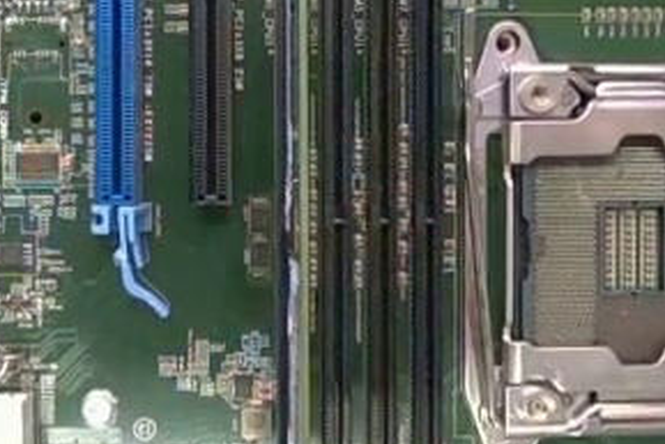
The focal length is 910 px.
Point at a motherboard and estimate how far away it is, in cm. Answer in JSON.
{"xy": [392, 70], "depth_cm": 20.5}
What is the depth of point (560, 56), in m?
0.207
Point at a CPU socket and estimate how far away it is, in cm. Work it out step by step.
Pixel: (638, 295)
Endpoints: (643, 65), (643, 433)
Apparent span = 433 − 65 = 368 px
Physical span ≈ 8.3 cm
Depth = focal length × physical span ÷ apparent span = 910 × 8.3 ÷ 368 = 20.5 cm
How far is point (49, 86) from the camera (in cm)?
20.5
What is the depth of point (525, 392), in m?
0.202
